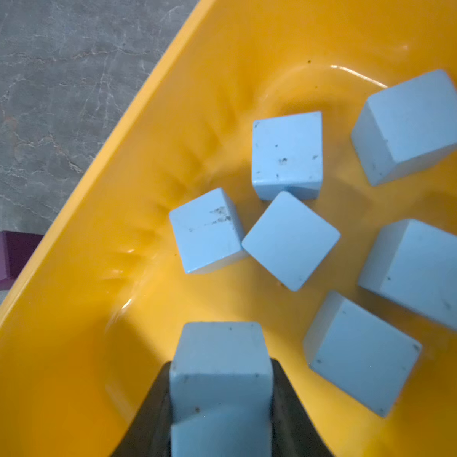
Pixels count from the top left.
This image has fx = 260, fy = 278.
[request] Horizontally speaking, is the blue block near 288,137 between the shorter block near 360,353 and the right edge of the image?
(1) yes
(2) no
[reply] 2
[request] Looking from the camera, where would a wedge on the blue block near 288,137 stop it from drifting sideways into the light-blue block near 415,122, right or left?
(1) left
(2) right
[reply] 2
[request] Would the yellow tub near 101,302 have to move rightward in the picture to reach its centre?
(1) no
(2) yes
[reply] 2
